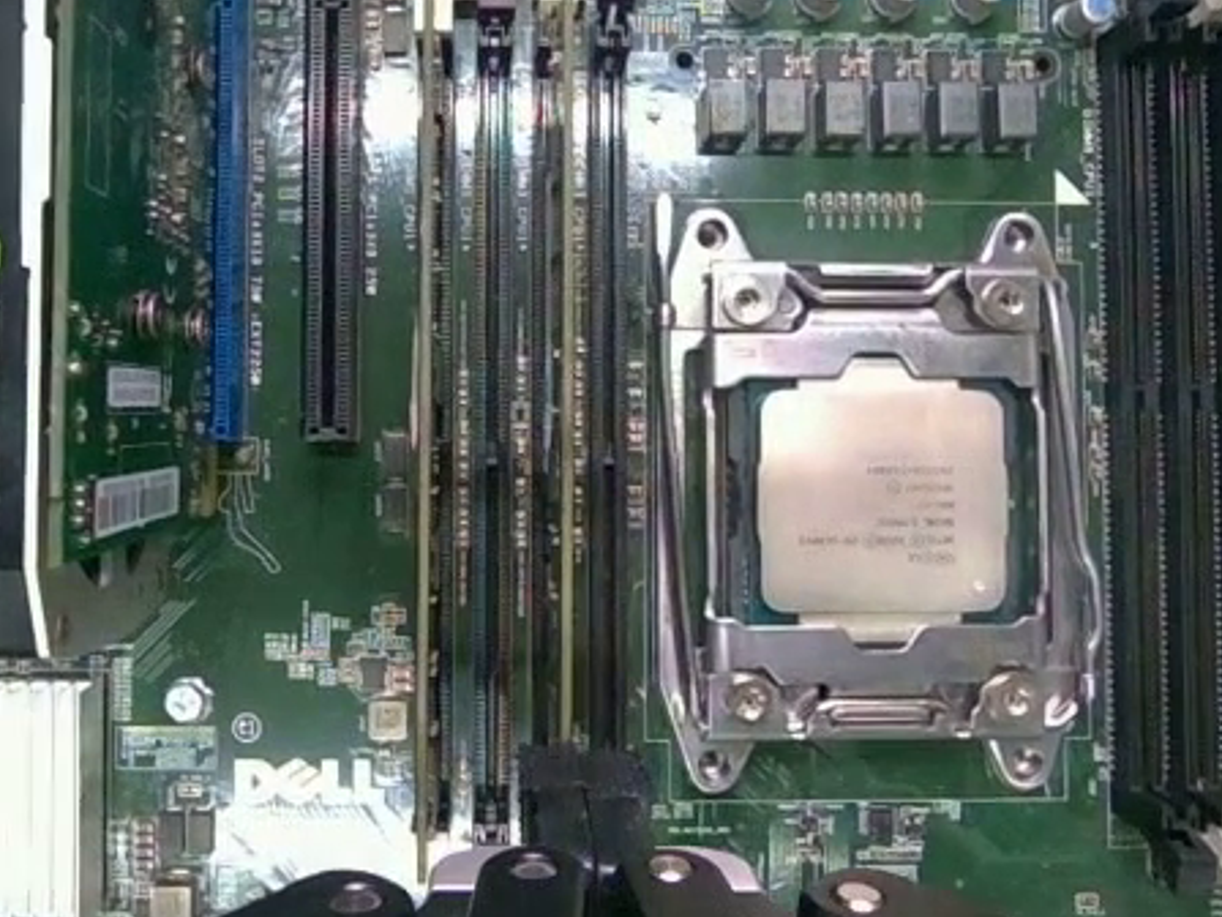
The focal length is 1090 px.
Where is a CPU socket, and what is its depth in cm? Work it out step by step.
Position in the image: (876, 571)
Edge pixels: (656, 493), (1084, 493)
Span in pixels = 1084 - 656 = 428 px
Actual span ≈ 7.6 cm
Depth = focal length · actual span / span in pixels = 1090 · 7.6 / 428 = 19.4 cm
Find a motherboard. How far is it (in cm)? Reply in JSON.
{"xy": [372, 257], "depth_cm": 19.4}
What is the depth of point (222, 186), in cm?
18.7
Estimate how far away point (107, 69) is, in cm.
13.5
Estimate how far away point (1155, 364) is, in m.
0.19
